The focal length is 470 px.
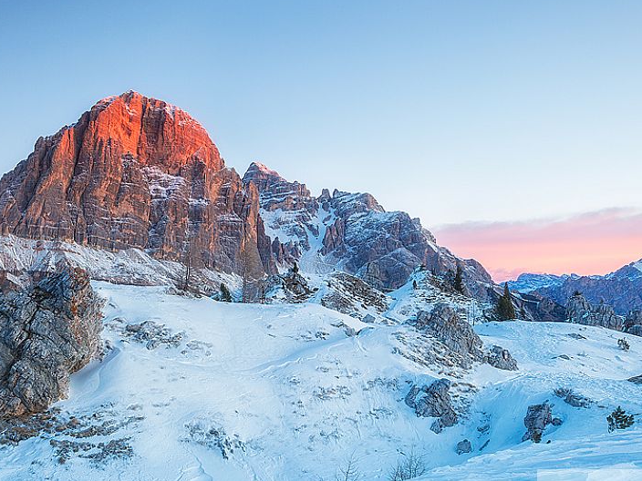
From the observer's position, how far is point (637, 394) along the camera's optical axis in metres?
24.1

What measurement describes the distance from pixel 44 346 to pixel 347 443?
16245 millimetres

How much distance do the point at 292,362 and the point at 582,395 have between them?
16329mm

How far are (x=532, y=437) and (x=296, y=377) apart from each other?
12.9 m

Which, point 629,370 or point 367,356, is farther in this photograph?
point 629,370

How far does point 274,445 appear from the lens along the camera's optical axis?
73.5 feet

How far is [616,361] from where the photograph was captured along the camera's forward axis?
3990cm

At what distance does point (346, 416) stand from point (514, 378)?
1380 centimetres

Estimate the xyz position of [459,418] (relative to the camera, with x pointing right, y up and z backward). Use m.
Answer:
(7.77, -10.10, -26.45)

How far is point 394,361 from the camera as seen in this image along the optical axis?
31.3 m

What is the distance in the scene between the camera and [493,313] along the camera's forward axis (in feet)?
228

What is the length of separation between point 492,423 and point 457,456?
364 cm

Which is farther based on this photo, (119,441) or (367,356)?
(367,356)

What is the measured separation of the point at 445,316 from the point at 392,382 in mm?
9685

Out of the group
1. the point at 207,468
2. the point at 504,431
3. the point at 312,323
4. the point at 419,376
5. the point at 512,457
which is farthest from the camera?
the point at 312,323

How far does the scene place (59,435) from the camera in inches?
809

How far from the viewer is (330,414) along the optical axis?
1001 inches

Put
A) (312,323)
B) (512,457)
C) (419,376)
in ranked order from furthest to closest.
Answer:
1. (312,323)
2. (419,376)
3. (512,457)

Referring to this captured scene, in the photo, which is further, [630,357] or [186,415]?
[630,357]

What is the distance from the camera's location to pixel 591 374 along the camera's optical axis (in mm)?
35366

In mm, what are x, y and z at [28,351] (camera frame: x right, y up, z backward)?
(-14760, -5663, -23797)

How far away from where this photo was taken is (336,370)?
29.3 metres

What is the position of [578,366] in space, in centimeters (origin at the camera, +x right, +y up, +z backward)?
(2039, -1010, -3734)
